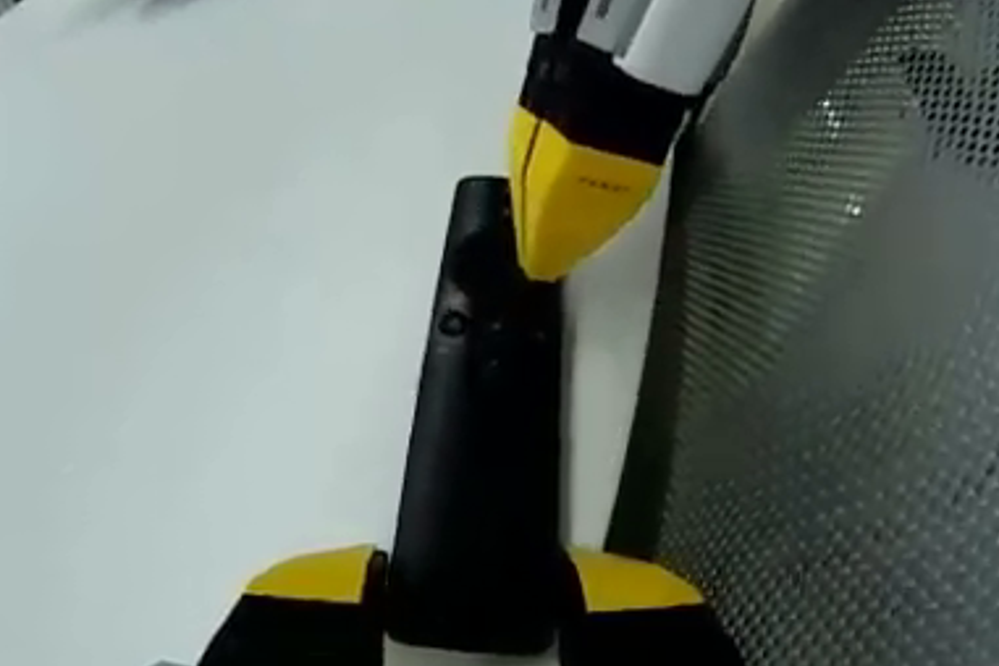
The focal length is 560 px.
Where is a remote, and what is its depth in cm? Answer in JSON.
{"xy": [475, 428], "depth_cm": 13.6}
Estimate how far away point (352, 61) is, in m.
0.298
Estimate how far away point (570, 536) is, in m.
0.124
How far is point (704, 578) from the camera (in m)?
0.116
